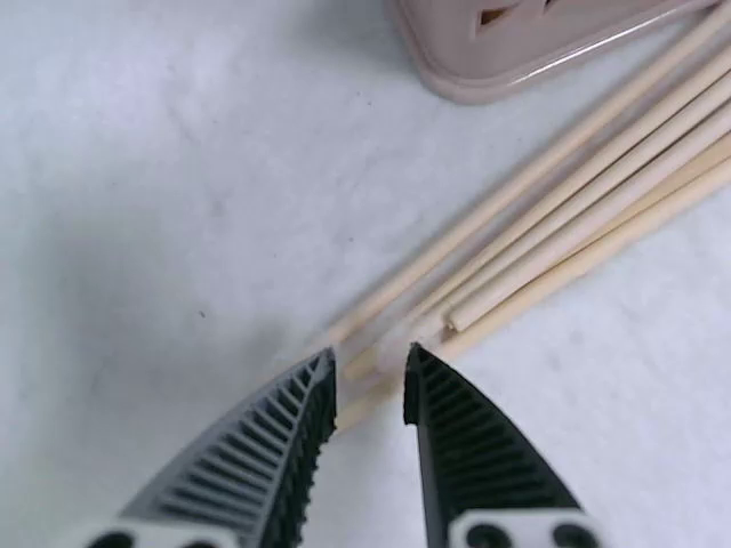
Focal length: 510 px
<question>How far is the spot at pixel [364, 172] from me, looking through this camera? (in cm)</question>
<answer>16.1cm</answer>
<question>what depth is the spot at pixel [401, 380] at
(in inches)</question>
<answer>5.8in</answer>
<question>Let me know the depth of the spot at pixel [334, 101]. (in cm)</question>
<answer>16.6cm</answer>
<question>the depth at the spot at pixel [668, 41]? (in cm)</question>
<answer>15.4cm</answer>
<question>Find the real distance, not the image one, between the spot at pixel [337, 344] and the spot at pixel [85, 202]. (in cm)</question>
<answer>9.8cm</answer>
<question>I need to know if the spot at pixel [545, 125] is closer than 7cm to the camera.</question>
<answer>no</answer>
